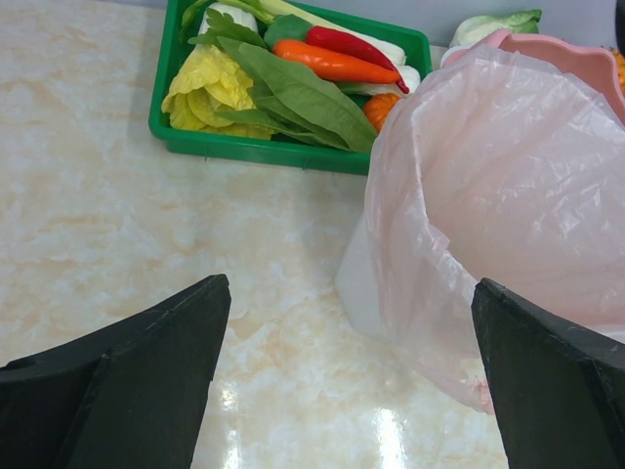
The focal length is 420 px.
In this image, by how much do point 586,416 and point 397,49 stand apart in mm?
633

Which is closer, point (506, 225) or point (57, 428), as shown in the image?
point (57, 428)

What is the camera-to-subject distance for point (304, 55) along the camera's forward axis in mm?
512

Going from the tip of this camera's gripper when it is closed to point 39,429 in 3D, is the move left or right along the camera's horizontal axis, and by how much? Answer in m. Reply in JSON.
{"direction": "left", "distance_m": 0.051}

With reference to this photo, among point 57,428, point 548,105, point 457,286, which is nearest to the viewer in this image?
point 57,428

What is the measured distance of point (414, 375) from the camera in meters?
0.507

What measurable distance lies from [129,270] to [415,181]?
0.353 metres

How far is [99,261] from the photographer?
47.7 cm

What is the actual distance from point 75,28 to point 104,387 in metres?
0.639

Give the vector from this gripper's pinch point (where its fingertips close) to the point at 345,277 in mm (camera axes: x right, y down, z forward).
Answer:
(27, 30, 344)

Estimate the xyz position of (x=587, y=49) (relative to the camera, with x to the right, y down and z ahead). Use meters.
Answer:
(0.397, -0.268, 0.573)

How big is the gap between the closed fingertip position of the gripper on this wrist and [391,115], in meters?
0.188

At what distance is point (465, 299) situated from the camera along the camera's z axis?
243mm

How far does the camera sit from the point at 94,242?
483 mm

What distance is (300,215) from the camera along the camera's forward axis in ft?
1.805

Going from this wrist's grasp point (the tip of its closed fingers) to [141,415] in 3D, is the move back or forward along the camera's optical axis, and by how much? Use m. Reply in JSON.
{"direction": "back", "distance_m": 0.057}

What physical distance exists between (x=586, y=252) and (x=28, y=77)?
2.091 feet

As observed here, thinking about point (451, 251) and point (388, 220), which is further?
point (451, 251)

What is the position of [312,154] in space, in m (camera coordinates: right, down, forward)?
(0.002, -0.097, 0.517)

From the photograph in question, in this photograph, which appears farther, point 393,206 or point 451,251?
point 451,251

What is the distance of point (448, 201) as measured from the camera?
1.349 ft

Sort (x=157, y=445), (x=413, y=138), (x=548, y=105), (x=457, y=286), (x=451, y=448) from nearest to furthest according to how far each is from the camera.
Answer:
(x=157, y=445) < (x=457, y=286) < (x=413, y=138) < (x=548, y=105) < (x=451, y=448)

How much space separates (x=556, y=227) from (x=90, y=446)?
1.224ft

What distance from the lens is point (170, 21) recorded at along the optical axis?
21.18 inches

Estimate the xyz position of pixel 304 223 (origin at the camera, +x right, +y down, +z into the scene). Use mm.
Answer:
(-9, -14, 548)

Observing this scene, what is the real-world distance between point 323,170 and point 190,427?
48.0cm

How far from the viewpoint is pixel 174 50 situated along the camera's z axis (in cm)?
53.2
